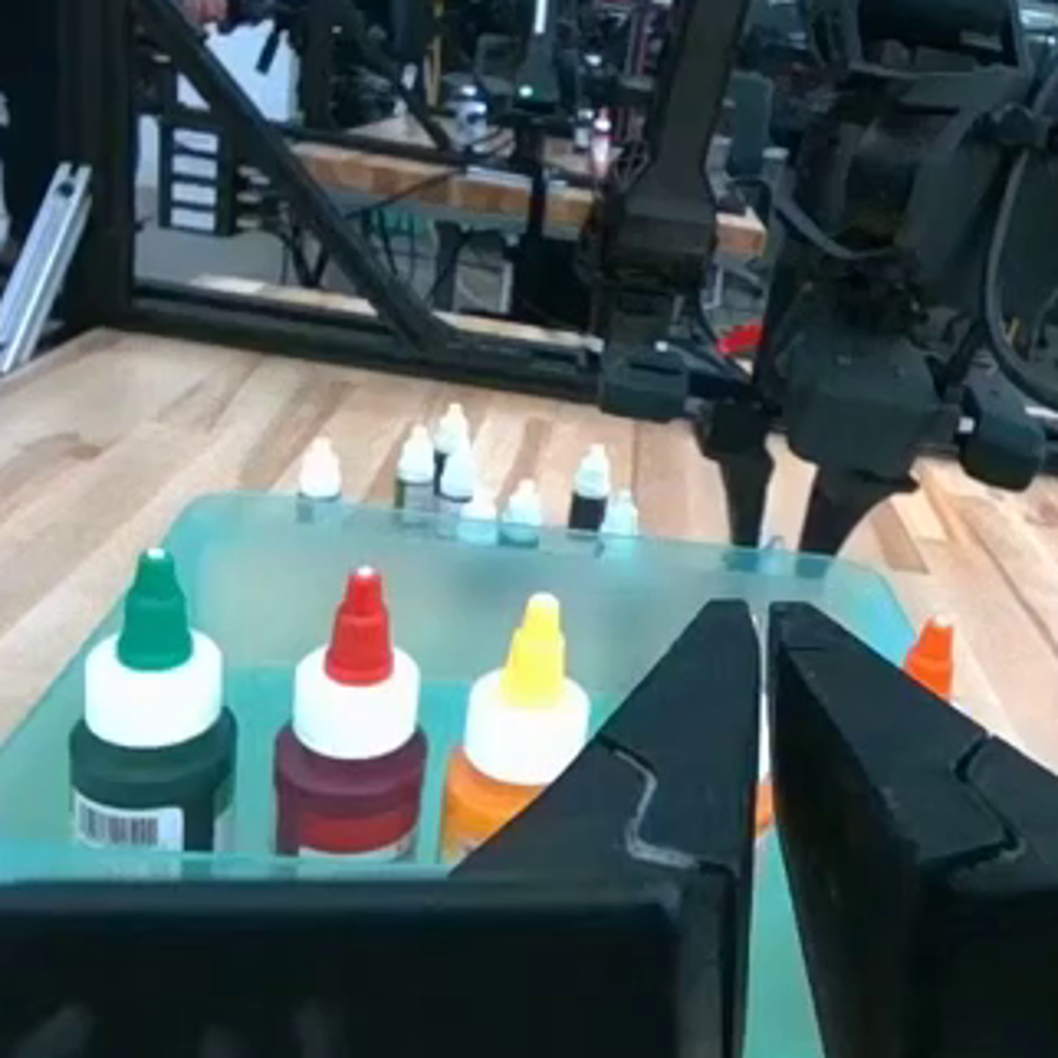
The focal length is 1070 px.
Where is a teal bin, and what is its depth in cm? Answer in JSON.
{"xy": [271, 550], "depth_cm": 37.8}
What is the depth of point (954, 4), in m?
0.387
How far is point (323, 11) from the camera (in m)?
2.136
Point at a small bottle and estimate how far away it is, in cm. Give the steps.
Position in the image: (527, 714)
Opposite edges: (441, 851), (564, 660)
Span in the image = √((564 - 441)² + (851 - 660)²) = 227 px
Actual span ≈ 5.2 cm
Depth = focal length × actual span / span in the image = 1070 × 5.2 / 227 = 24.5 cm
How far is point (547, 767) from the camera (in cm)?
23.2
